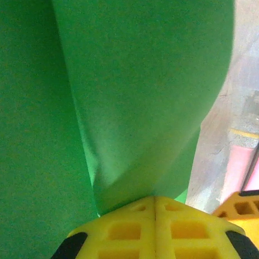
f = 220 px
### Fingertips to the green paper at (134, 74), what's the distance? I need it in cm. Round it. Say it as you would aloud.
six centimetres

